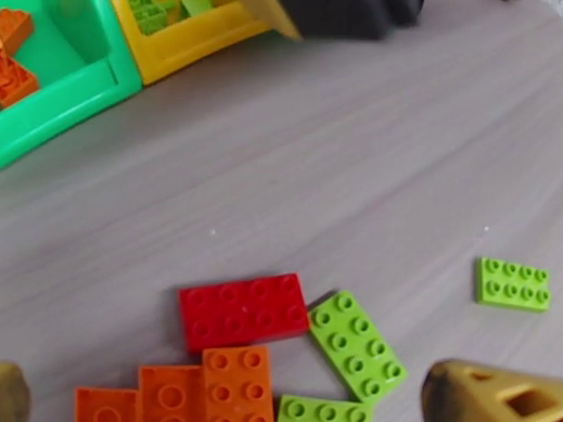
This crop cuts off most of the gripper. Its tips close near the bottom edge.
Input: left/right distance from the fingertips to the loose legos
Answer in m.
Output: Looks like 0.010 m right.
Input: What's the forward offset of the loose legos from the fingertips along the tool axis? Answer in m.
Output: I'd say 0.076 m.
